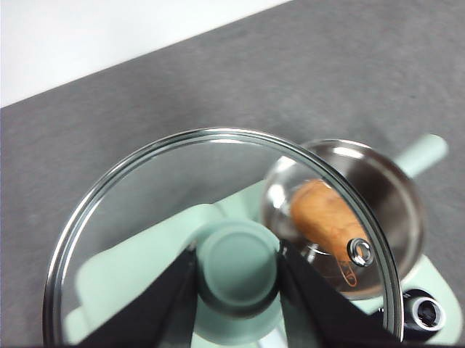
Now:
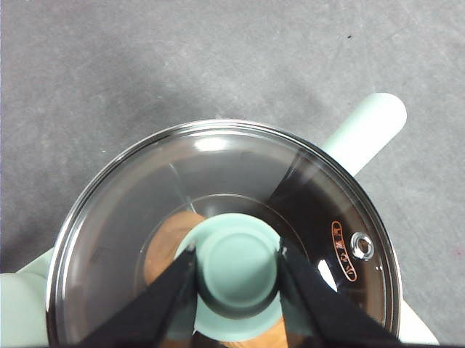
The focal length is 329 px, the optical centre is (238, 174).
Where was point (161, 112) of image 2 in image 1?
[279, 132]
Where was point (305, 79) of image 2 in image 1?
[378, 122]
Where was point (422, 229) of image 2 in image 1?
[452, 233]
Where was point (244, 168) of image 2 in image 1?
[351, 163]
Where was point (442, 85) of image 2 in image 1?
out of view
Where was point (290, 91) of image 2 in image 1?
[366, 129]
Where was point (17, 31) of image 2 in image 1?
[193, 70]
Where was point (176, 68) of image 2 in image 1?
[290, 105]
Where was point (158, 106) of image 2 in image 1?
[277, 128]
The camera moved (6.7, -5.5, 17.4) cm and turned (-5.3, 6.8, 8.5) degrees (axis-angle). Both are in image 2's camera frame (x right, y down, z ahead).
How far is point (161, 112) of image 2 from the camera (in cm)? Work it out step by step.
In image 1: (279, 132)
Lens distortion: small
Corrected for the turn = (279, 132) rotated by (5.3, -6.8, -8.5) degrees = (231, 98)
Disparity in x = 231 - 161 = 70 px
Pixels from centre = 231 - 238 = -7 px
Depth = (focal length · move right - pixels from centre · move ahead) / disparity = (329 · 6.7 - (-7) · 17.4) / 70 = (2204.3 - (-121.8)) / 70 = 2326.1 / 70 = 33.2 cm
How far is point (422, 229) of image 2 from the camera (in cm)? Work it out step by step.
In image 1: (452, 233)
Lens distortion: small
Corrected for the turn = (452, 233) rotated by (5.3, -6.8, -8.5) degrees = (403, 172)
Disparity in y = 172 - 229 = -57 px
Pixels from centre = 172 - 174 = -2 px
Depth = (focal length · move down - pixels from centre · move ahead) / disparity = (329 · (-5.5) - (-2) · 17.4) / (-57) = (-1809.5 - (-34.8)) / (-57) = -1774.7 / (-57) = 31.1 cm
